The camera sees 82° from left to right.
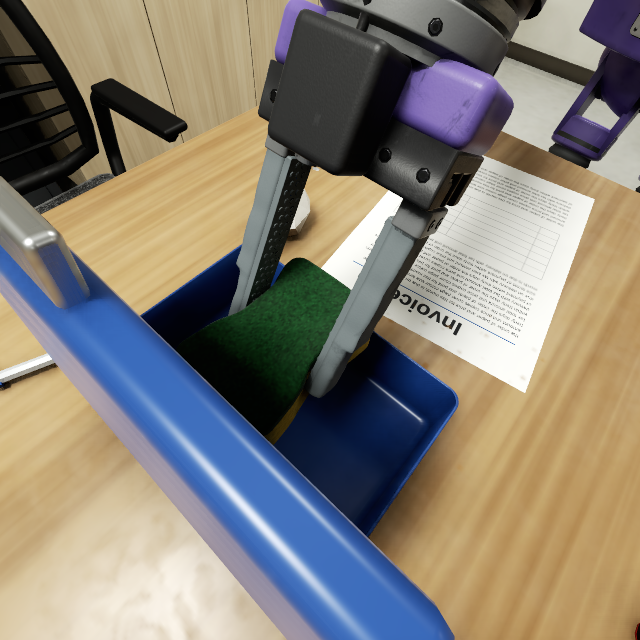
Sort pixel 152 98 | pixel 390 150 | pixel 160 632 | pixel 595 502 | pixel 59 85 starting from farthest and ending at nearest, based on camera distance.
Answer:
1. pixel 152 98
2. pixel 59 85
3. pixel 595 502
4. pixel 160 632
5. pixel 390 150

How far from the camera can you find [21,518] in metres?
0.236

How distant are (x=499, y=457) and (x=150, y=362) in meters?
0.282

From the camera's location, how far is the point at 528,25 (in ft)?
7.038

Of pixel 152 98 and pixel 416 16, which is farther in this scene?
pixel 152 98

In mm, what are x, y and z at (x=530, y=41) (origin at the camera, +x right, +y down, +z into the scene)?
(1266, -1674, 2185)

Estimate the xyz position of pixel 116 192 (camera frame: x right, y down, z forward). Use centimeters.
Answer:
(-22.6, -14.2, 40.4)

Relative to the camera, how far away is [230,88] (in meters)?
1.477

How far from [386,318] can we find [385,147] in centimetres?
22.2

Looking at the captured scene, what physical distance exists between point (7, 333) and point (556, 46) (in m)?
2.929

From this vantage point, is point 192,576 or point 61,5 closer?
point 192,576

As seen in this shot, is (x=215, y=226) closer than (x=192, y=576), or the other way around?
(x=192, y=576)

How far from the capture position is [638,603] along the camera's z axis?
22.8 centimetres

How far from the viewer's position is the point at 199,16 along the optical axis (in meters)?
1.226

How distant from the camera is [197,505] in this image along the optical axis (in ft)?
0.199

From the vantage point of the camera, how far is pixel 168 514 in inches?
9.48

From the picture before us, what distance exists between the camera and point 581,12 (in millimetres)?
1967

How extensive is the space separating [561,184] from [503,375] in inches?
11.69

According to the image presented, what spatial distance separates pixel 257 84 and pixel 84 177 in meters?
0.816

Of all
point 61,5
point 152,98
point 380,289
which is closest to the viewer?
point 380,289

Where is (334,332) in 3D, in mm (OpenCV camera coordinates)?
(7, 6, 170)

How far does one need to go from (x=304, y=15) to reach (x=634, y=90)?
2.622 ft

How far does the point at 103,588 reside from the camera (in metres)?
0.219
